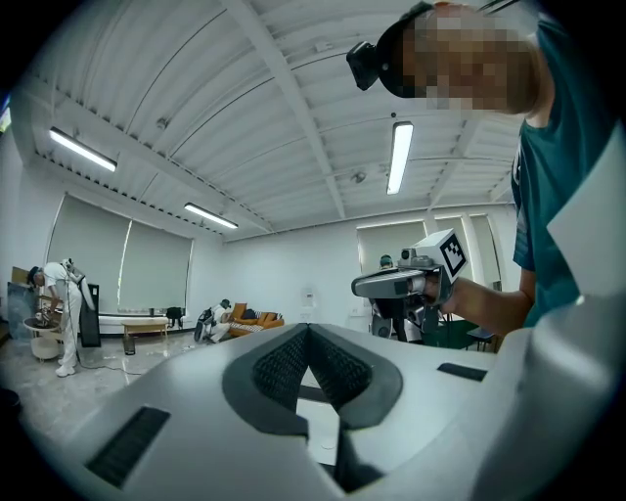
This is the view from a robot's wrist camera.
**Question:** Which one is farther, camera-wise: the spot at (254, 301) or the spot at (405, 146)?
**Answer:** spot at (254, 301)

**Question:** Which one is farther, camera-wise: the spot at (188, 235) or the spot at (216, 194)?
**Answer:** spot at (188, 235)

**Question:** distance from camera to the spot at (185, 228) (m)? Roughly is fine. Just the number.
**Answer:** 2.7

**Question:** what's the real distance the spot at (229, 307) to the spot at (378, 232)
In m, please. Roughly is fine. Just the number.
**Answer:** 3.2

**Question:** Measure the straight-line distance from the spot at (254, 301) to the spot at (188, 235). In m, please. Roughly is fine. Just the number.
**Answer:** 2.1

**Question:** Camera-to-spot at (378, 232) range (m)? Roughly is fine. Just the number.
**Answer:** 2.6

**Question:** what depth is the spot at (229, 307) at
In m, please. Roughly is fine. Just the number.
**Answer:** 2.6

